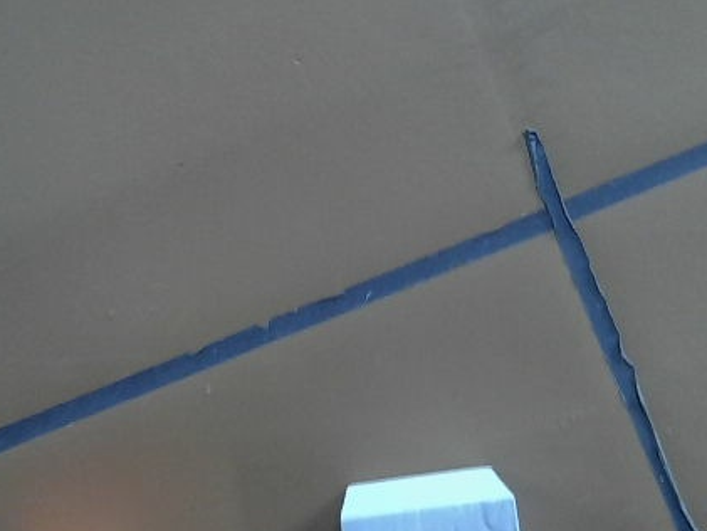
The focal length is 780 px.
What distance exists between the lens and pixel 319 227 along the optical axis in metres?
0.335

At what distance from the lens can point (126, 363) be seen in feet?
1.092

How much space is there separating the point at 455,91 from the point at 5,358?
224mm

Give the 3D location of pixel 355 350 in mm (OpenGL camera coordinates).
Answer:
(1, -36, -330)

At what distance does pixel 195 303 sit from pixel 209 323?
0.010 metres

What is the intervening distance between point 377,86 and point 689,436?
0.649 feet

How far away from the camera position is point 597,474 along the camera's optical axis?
0.322 m

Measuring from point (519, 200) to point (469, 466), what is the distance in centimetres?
11.4

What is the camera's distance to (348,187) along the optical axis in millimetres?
336

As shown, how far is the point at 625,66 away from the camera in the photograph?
13.26 inches

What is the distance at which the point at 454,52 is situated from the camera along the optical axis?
34.0 centimetres

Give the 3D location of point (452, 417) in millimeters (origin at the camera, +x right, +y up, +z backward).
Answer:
(42, -64, -326)

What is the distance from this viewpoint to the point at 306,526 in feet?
1.063

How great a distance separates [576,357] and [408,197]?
0.098 metres

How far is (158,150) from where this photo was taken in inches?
13.40

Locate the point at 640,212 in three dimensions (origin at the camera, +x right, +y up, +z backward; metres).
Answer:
(0.121, 0.022, -0.331)

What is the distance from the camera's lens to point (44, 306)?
33.6 cm

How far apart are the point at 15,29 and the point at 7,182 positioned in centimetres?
6.7
